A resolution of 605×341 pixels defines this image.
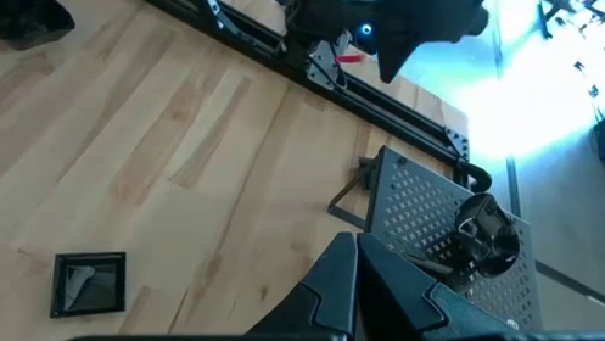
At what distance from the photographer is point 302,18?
1.946 ft

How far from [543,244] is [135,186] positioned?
2.37 m

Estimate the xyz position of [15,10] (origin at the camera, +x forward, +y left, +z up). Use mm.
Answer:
(518, 355, 198)

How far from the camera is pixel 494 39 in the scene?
11.347ft

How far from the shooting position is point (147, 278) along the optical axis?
0.43m

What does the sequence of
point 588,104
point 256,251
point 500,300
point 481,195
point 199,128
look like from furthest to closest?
1. point 588,104
2. point 199,128
3. point 256,251
4. point 481,195
5. point 500,300

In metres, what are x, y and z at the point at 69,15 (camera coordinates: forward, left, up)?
(0.536, 0.299, 0.200)

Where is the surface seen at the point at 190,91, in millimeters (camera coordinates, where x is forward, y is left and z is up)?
(594, 162, 114)

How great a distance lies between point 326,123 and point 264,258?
274 mm

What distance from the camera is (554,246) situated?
7.285 ft

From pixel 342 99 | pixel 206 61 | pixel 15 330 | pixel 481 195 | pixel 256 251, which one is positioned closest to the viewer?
pixel 15 330

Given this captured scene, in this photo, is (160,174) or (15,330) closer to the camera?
(15,330)

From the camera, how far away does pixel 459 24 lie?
1.196 feet

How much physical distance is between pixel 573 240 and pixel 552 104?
140.3cm

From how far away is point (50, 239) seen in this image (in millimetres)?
416

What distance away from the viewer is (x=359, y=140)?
2.242 feet

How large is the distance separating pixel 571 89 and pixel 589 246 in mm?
1848

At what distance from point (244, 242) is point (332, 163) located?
206 millimetres

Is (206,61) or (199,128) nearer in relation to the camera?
(199,128)

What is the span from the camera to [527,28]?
3913 millimetres

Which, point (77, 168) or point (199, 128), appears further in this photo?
point (199, 128)

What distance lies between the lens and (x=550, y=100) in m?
3.26

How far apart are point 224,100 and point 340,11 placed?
26.2 cm
